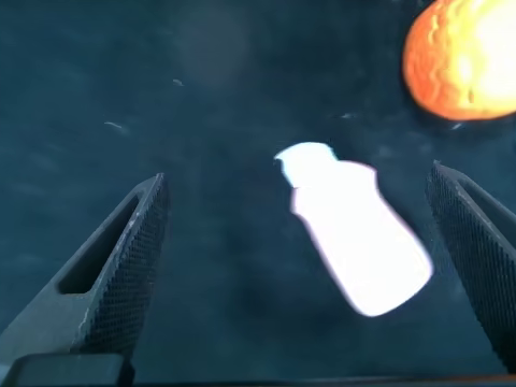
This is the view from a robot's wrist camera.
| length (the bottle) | 0.114 metres |
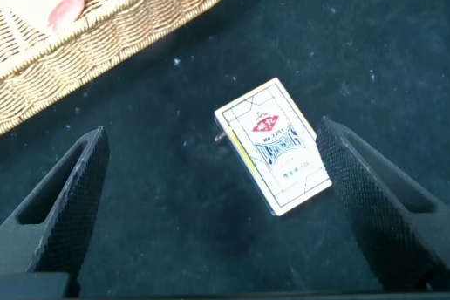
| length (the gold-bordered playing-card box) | 0.096 metres |
